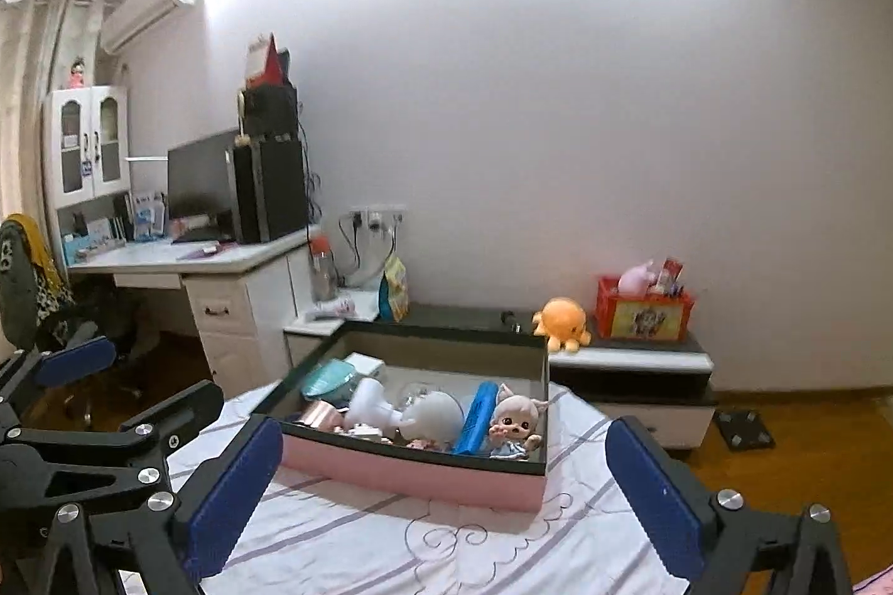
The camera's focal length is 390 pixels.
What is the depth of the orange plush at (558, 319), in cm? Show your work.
Real span: about 17.4 cm
Endpoints: (553, 298), (566, 352)
Apparent span = sqrt((566 - 553)^2 + (352 - 298)^2) = 56 px
Distance from the camera = focal length * real span / apparent span = 390 * 17.4 / 56 = 121.2 cm
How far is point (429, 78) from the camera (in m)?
1.228
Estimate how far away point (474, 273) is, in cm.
146.5
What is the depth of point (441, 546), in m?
0.262
